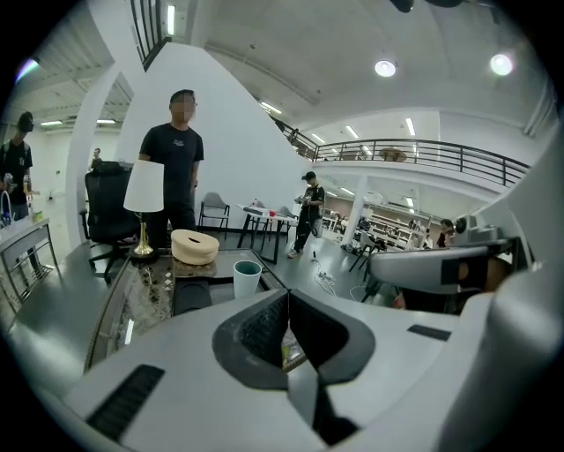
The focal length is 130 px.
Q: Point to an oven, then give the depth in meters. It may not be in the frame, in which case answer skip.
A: skip
Q: Between the surface at column 211, row 193 and the surface at column 399, row 162, which is further from where the shot was taken?
A: The surface at column 399, row 162 sits farther back.
Q: Please identify which of the surface at column 325, row 244 and the surface at column 258, row 258 is nearest the camera.
A: The surface at column 258, row 258 is nearer.
Q: Say the depth of the person at column 173, row 168. Roughly is fine. It may not be in the frame, in which case answer skip.
A: It's 0.7 m away.
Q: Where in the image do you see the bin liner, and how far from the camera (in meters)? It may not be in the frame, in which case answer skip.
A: skip
